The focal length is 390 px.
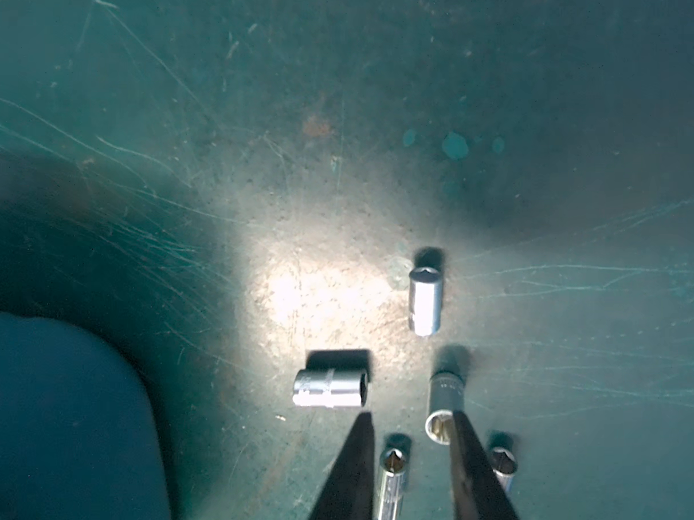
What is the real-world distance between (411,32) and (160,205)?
103mm

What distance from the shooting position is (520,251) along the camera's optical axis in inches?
4.86

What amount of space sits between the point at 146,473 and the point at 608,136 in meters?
0.204

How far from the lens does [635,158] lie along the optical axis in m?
0.105

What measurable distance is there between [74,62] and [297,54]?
0.076 metres

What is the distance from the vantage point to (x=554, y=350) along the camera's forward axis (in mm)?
133

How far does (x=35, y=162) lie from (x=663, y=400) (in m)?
0.242

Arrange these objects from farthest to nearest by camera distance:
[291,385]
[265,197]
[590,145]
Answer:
[291,385] > [265,197] > [590,145]

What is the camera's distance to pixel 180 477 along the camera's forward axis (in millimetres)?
199

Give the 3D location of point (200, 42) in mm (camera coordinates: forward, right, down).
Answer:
(124, -45, -64)

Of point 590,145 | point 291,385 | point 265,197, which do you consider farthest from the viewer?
point 291,385

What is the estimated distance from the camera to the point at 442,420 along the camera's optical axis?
0.458 feet

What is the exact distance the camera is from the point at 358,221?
0.437 feet

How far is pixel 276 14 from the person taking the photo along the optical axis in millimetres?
115

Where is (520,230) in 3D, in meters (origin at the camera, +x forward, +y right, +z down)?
(0.121, 0.058, -0.009)

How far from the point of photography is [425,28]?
10.7 cm

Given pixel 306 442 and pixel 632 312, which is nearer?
pixel 632 312

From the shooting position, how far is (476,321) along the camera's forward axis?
0.447 feet

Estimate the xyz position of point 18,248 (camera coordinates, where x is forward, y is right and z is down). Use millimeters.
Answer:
(170, -126, -5)

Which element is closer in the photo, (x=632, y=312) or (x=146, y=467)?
(x=632, y=312)

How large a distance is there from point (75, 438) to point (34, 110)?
0.104 m

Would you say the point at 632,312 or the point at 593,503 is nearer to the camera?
the point at 632,312

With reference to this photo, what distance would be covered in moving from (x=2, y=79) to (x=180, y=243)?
0.076 meters
